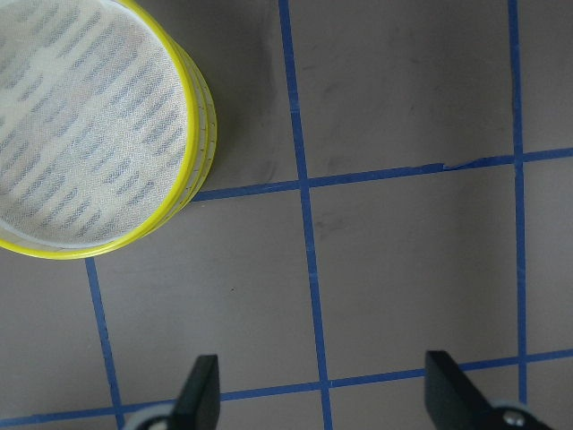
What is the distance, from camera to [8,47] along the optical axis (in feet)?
1.10

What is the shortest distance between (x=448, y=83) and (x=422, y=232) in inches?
6.33

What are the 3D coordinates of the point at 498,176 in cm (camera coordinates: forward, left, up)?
(45.2, -22.6, 3.9)

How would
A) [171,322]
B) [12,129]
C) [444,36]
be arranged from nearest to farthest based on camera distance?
[12,129] < [444,36] < [171,322]

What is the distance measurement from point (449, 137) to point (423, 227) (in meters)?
0.10

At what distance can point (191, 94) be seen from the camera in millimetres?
317

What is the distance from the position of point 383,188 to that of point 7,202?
358 millimetres

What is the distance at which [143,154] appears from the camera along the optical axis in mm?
355

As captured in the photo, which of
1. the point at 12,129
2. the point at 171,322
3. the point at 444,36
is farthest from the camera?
the point at 171,322

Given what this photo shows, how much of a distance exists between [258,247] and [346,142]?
149 mm

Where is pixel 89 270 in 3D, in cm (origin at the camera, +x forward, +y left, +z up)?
(45.6, 22.4, -6.5)

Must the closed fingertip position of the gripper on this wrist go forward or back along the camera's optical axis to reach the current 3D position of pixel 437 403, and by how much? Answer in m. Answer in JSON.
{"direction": "back", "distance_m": 0.024}

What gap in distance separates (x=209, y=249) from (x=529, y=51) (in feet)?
1.31

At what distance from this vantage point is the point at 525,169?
45.2cm

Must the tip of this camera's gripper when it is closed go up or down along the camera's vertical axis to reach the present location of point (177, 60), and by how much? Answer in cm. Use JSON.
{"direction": "up", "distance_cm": 17.3}

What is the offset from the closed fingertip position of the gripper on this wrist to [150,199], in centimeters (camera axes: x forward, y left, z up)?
(20.0, 13.3, 7.1)

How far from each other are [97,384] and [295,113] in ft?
1.26

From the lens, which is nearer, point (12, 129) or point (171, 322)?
point (12, 129)

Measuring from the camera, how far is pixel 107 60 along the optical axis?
0.34 metres

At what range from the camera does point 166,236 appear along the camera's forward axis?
0.45 metres

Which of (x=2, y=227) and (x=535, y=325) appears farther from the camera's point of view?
(x=535, y=325)

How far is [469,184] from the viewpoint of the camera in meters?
0.45

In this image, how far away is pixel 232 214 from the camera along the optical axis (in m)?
0.45

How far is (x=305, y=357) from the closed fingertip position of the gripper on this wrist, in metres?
0.34

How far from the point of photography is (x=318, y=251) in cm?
46.0

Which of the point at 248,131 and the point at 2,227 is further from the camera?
the point at 248,131

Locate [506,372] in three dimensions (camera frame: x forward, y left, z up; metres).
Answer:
(0.489, -0.254, -0.190)
